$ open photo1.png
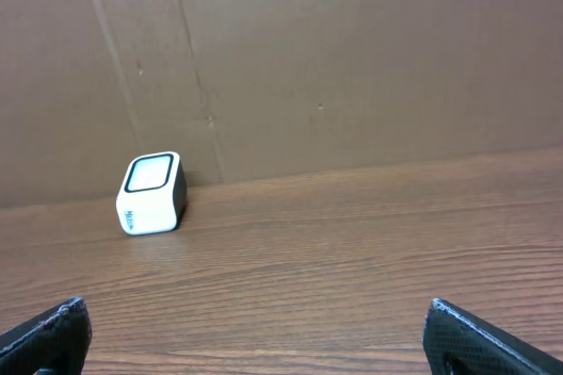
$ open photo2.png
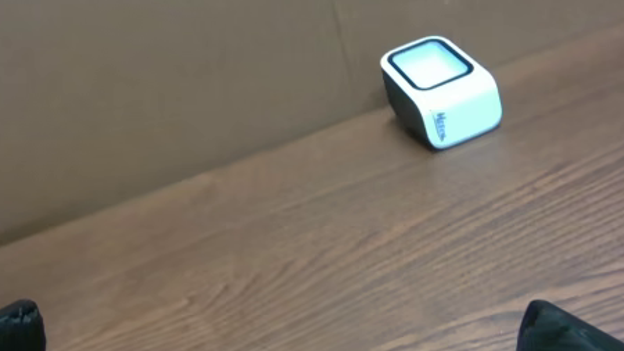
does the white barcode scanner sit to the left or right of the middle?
right

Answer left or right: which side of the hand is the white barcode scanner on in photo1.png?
left

